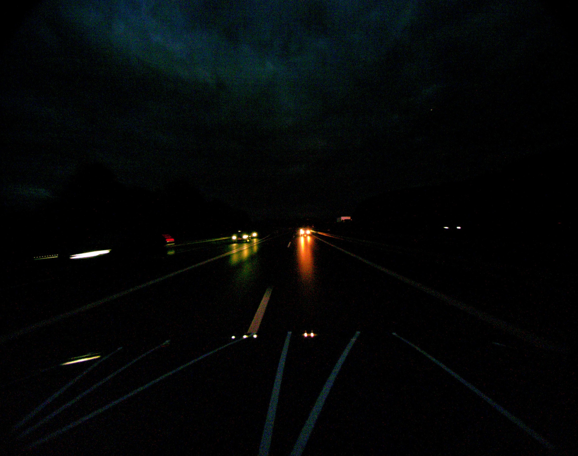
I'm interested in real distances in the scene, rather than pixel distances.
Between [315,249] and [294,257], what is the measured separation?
396cm

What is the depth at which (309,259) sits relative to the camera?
34.7 ft

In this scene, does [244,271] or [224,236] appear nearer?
[244,271]

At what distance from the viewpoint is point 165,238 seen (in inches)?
406

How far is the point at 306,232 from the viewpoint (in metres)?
44.6

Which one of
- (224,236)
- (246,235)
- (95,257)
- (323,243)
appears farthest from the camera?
(224,236)

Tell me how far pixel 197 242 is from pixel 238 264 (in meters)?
13.8

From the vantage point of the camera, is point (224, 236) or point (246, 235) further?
point (224, 236)

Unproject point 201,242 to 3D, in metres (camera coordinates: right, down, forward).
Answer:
(-9.74, 1.38, 22.18)

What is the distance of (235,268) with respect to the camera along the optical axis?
8.83 m

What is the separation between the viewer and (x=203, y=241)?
2325 centimetres

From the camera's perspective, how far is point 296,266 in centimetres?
869

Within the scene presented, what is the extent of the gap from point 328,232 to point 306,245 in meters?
9.70

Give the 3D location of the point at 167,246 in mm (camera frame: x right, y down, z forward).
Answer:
(-6124, 790, 10139)

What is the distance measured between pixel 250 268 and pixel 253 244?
42.4 feet

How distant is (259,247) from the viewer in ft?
58.1

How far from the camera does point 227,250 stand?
16264mm

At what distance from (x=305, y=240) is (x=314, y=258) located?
557 inches

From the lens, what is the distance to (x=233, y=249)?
17360 mm

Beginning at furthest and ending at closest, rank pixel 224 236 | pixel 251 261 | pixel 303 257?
pixel 224 236, pixel 303 257, pixel 251 261

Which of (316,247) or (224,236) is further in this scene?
(224,236)

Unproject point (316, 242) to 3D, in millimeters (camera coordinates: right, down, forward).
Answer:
(2869, 1292, 22063)

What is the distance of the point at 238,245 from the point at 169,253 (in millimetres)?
10273
